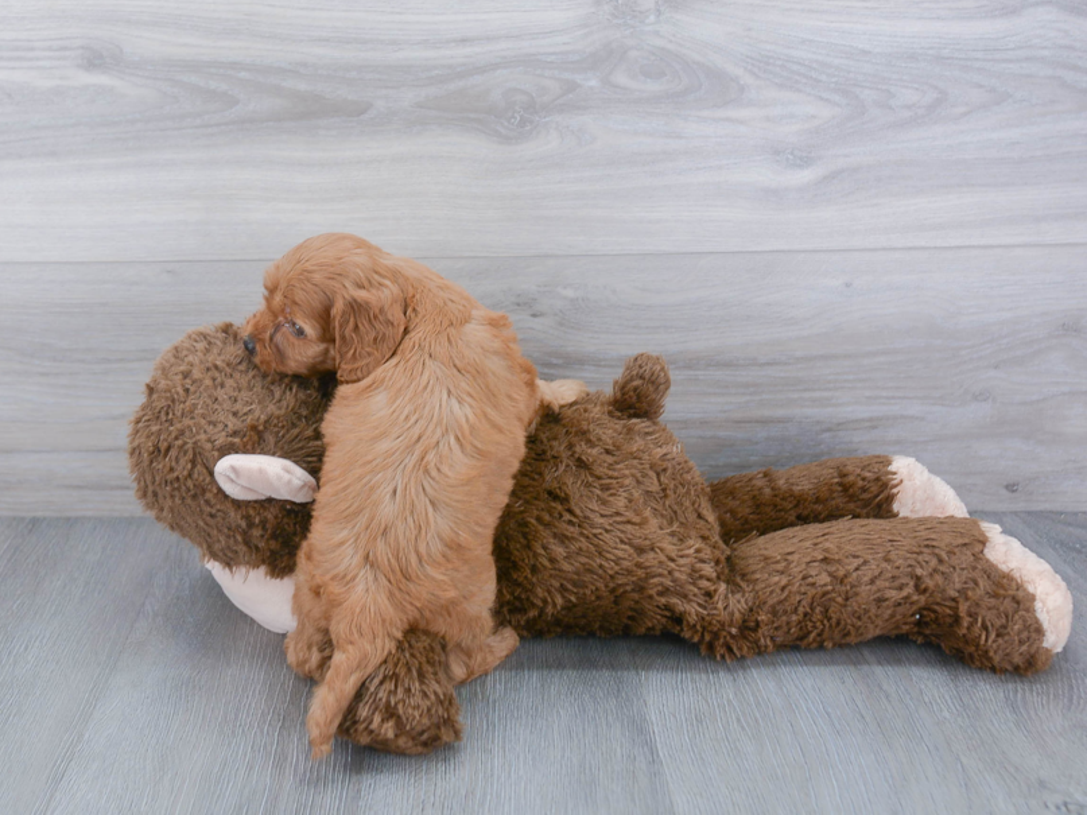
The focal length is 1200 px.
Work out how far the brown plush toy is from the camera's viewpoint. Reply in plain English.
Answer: Looking through the camera, the brown plush toy is about 729 millimeters away.
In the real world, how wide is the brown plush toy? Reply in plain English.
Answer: The physical width of the brown plush toy comes out to 253 millimeters.
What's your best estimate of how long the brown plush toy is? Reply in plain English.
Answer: Measured end to end, the brown plush toy is approximately 570 millimeters.
